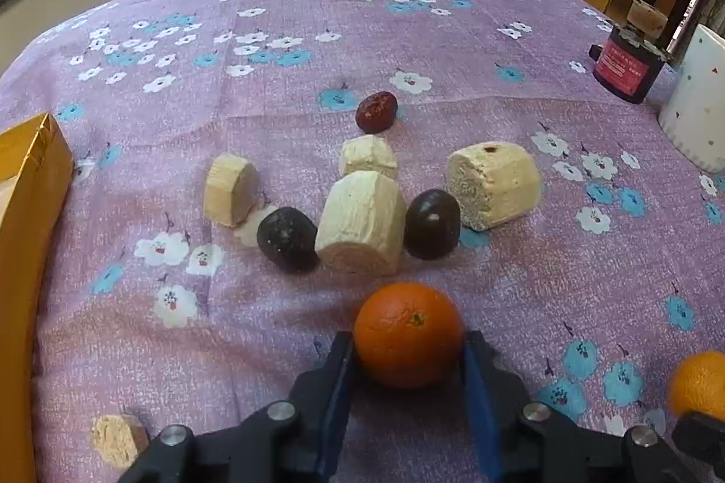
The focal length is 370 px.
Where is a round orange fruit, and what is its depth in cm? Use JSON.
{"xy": [407, 332], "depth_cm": 10.4}
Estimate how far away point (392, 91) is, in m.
0.213
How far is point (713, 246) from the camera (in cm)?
18.4
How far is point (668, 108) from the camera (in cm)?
23.9
